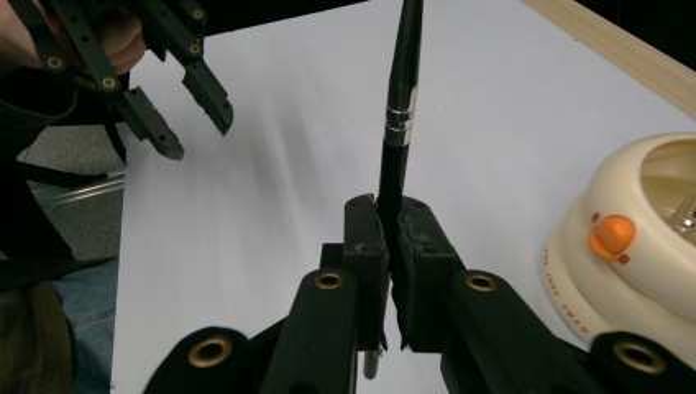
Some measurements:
| the orange knob width (real) (mm) | 20 |
| the holder or the pen farther away | holder |
